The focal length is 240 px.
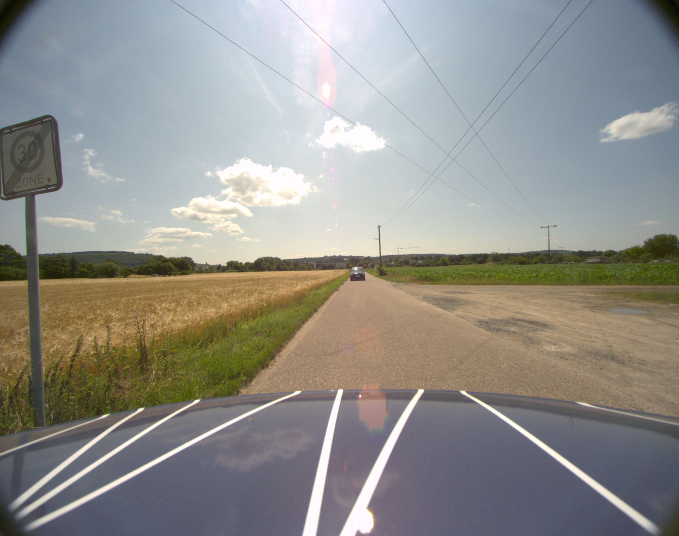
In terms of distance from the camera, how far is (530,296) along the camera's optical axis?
1265cm

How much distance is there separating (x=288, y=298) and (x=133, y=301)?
6.66m

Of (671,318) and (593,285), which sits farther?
(593,285)

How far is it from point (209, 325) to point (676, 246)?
9720cm

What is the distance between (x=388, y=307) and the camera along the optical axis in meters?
10.1

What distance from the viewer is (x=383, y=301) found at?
1163 centimetres

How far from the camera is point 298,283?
1850 centimetres

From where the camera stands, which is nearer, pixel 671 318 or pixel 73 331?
pixel 73 331

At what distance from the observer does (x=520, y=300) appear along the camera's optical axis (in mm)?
11288

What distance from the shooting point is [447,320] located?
777cm

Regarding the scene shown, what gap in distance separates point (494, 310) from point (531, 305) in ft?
8.03

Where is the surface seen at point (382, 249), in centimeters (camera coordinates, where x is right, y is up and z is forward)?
(674, 341, 3887)

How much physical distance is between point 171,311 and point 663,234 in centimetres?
9723

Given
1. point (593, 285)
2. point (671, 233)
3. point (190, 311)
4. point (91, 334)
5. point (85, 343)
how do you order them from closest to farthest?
point (85, 343)
point (91, 334)
point (190, 311)
point (593, 285)
point (671, 233)

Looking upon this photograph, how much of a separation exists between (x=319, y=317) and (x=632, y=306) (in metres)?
12.2

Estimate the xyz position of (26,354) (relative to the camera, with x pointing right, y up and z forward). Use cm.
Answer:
(-545, -144, 413)

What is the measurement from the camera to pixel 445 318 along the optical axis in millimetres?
8148

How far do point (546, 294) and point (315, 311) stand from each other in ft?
43.3

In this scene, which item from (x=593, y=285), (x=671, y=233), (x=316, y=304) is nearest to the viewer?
(x=316, y=304)

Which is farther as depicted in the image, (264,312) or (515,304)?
(515,304)

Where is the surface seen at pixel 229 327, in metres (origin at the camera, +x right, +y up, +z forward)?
(-3.00, -1.54, 6.44)

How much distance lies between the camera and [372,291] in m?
16.3

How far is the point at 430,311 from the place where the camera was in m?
9.27
